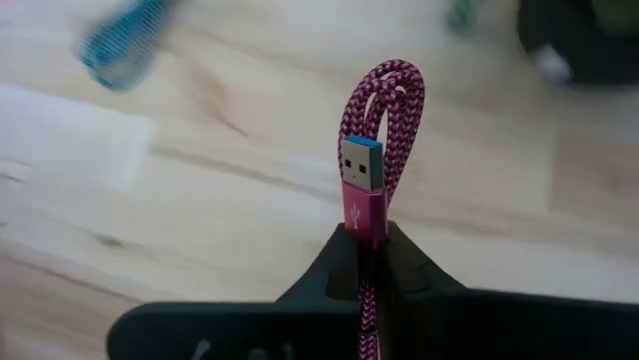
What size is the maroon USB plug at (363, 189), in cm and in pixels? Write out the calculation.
Actual size ≈ 2.9 cm
Endpoints: (362, 138), (366, 245)
Apparent size = √((366 − 362)² + (245 − 138)²) = 107 px
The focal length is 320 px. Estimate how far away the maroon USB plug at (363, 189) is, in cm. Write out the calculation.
Depth = focal length × actual size / apparent size = 320 × 2.9 / 107 = 8.7 cm
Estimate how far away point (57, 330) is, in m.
0.167
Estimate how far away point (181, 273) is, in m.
0.166
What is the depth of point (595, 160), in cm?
15.4
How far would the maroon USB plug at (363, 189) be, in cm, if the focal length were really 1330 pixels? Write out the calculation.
Depth = focal length × actual size / apparent size = 1330 × 2.9 / 107 = 36.0 cm
